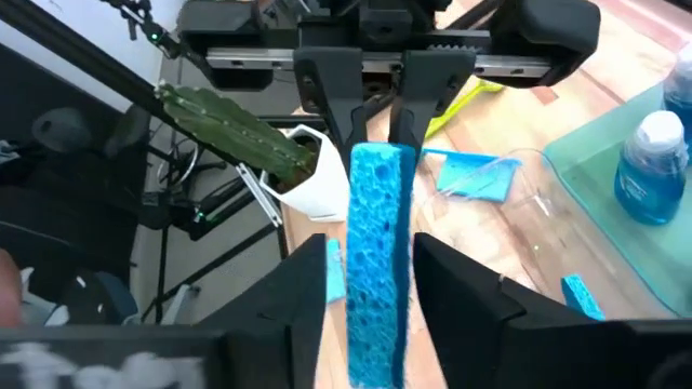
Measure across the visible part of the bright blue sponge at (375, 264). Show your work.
True span ≈ 1.5 cm
Edge pixels: (347, 264), (407, 266)
Span in pixels = √((407 - 347)² + (266 - 264)²) = 60 px
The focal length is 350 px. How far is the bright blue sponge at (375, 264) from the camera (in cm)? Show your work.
Distance = focal length × true span / span in pixels = 350 × 1.5 / 60 = 8.8 cm
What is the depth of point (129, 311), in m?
1.596
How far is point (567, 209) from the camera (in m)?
0.455
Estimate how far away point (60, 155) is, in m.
2.400
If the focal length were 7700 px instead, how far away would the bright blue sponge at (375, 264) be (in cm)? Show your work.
Distance = focal length × true span / span in pixels = 7700 × 1.5 / 60 = 192.5 cm
